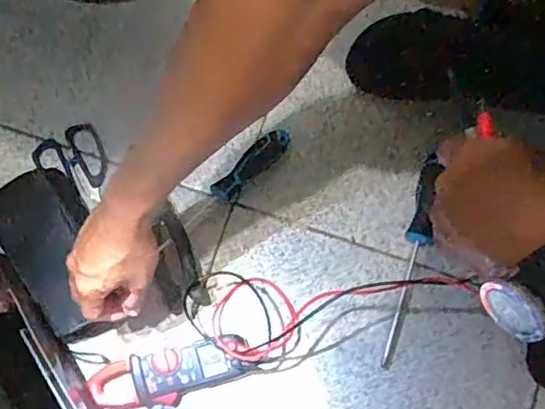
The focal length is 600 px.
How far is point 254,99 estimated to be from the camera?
1.463ft

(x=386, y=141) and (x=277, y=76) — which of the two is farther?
(x=386, y=141)

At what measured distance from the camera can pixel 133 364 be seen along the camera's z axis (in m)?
0.648

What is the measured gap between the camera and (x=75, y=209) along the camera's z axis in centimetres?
67.9

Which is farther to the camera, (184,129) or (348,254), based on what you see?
(348,254)

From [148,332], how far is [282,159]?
0.838 ft

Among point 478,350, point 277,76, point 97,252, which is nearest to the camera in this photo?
point 277,76

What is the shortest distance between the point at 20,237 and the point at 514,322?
0.514 meters

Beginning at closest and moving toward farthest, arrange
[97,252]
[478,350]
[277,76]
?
1. [277,76]
2. [97,252]
3. [478,350]

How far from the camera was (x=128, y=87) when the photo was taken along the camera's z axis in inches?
29.25

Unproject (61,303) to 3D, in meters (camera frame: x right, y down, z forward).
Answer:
(-0.230, 0.108, 0.627)

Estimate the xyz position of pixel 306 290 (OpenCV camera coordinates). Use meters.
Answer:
(0.039, 0.100, 0.692)

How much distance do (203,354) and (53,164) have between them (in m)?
0.293

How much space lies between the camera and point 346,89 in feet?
2.456

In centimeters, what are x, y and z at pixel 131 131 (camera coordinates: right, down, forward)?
(-17.4, -8.9, 72.7)

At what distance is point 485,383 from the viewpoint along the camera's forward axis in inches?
26.87

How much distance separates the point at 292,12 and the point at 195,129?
11.0 cm

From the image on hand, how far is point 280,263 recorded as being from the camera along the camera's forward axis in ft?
2.300

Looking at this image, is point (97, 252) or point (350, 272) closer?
point (97, 252)

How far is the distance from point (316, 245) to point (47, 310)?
31.4 cm

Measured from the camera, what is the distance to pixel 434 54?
0.744m

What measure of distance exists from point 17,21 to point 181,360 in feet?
1.524

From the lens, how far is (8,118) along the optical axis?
0.720 m
